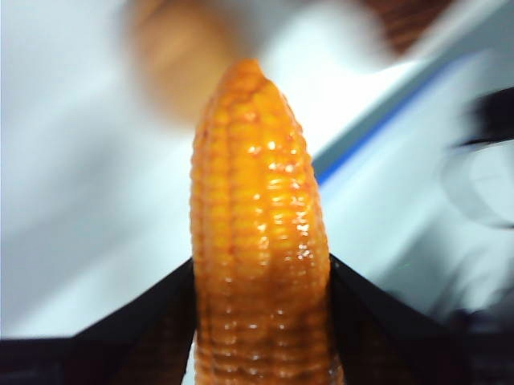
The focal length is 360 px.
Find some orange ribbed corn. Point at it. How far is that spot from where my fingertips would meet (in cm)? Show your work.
Where the fingertips would meet: pixel (262, 266), depth: about 13.3 cm
Orange ribbed corn: pixel (261, 249), depth: about 9.8 cm
Forward = object depth - fingertip depth = 9.8 - 13.3 = -3.5 cm
Right of the fingertips: about 0.0 cm
Down from the fingertips: about -1.2 cm
Straight-line distance = sqrt(forward^2 + right^2 + down^2) = sqrt((-3.5)^2 + 0.0^2 + (-1.2)^2) = 3.7 cm
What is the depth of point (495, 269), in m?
0.43
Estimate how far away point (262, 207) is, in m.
0.10
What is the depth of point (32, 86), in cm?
20.9
